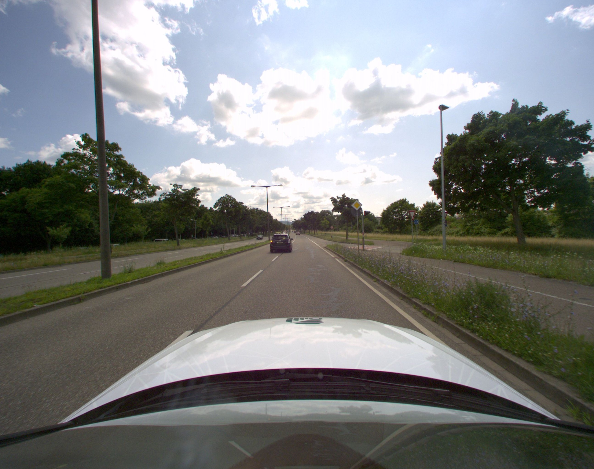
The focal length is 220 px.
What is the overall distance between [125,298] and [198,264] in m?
5.54

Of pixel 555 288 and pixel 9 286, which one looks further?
pixel 9 286

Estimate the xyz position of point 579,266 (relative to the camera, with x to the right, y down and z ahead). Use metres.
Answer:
(7.85, 0.93, 6.26)

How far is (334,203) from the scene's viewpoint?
38.4 m

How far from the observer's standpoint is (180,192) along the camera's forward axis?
32751 millimetres

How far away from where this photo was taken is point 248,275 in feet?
27.1

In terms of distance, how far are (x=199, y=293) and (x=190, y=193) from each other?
30.2m

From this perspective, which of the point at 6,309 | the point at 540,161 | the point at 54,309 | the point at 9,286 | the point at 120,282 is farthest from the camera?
the point at 540,161

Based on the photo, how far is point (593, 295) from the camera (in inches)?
170

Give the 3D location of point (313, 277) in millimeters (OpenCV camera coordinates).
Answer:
(411, 1529, 7689)

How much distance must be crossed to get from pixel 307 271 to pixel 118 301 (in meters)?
5.98

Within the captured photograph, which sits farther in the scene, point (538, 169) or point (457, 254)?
point (538, 169)

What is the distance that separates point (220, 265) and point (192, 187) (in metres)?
25.4

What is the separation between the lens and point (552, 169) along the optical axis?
15307 mm

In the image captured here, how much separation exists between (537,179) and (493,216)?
33550 millimetres

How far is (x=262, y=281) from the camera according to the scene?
7294 mm

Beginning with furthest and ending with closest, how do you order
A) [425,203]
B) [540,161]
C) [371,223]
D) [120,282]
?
1. [371,223]
2. [425,203]
3. [540,161]
4. [120,282]

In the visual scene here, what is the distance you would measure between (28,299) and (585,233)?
60.1 m

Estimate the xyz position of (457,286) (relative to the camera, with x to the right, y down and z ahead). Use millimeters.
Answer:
(2657, 895, 3789)

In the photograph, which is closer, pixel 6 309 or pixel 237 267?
pixel 6 309

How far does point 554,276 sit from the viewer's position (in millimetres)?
5824

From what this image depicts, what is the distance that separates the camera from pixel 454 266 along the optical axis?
323 inches

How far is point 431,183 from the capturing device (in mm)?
21363
